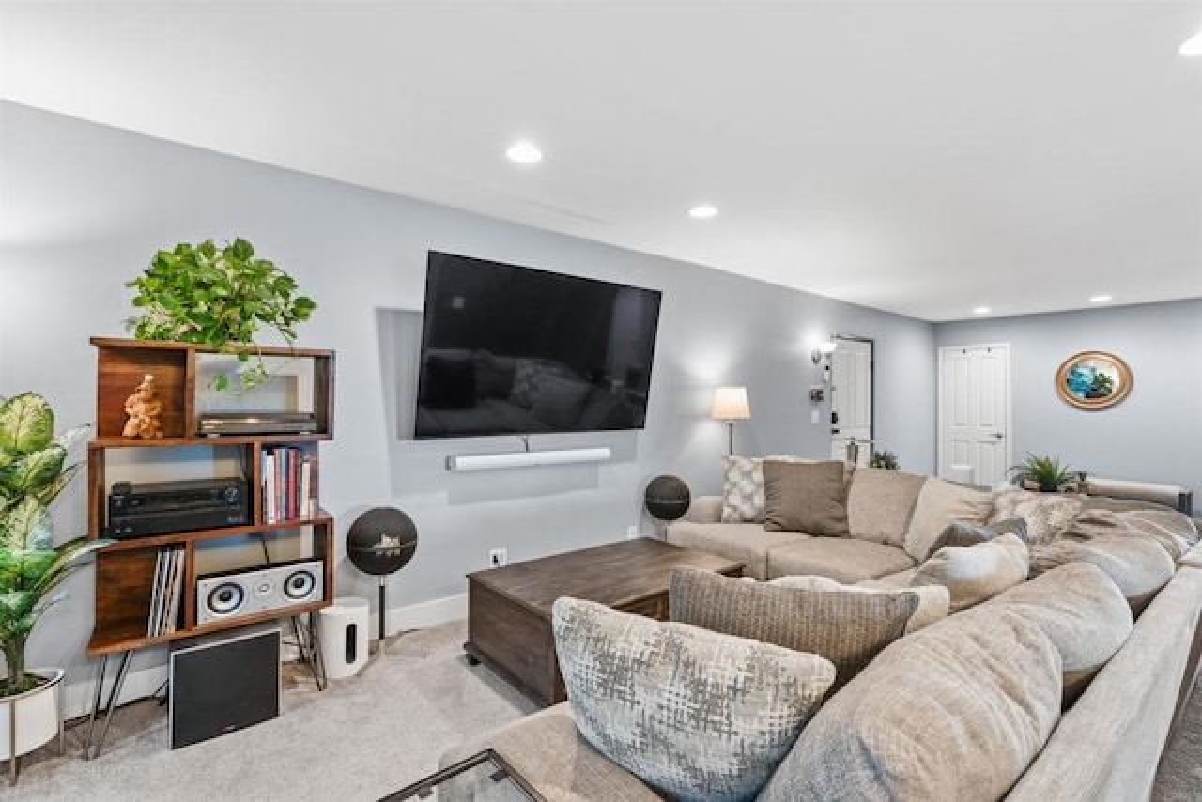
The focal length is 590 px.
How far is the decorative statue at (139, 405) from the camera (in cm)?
217.6
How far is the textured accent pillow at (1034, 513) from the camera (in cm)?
251.0
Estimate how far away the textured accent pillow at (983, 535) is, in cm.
180.5
